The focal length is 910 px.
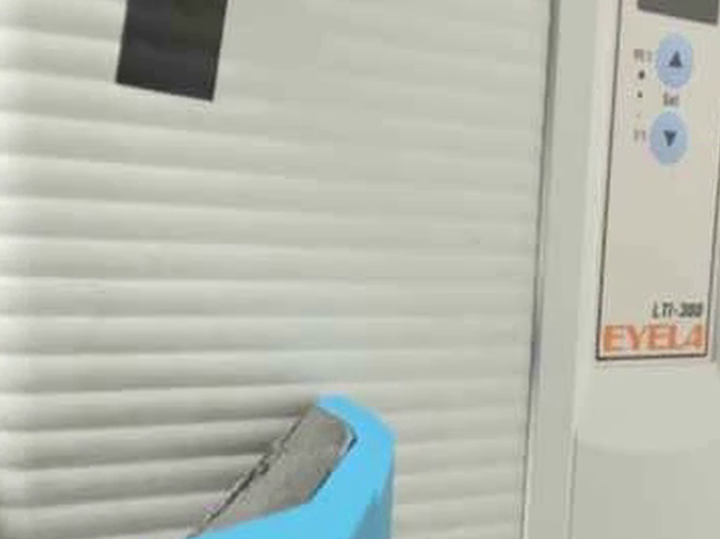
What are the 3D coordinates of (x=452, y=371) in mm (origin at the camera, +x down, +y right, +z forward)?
(15, 13, 130)

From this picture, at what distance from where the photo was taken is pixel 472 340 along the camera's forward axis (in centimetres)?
13.3

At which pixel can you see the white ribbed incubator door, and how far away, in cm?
(259, 281), 11.3 cm

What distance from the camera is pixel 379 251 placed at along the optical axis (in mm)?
122

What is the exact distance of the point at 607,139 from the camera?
5.60 inches

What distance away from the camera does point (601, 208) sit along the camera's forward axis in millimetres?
143

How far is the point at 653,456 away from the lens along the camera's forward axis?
0.489 ft

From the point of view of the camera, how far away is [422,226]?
0.13m

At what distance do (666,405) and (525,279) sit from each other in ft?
0.12

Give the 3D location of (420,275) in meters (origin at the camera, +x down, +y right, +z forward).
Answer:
(0.001, 0.008, 0.127)

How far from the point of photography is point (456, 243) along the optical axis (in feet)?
0.43

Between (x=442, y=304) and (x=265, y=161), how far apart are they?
34 millimetres

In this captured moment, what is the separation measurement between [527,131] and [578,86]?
1.1 centimetres

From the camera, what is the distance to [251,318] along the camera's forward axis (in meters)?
0.11
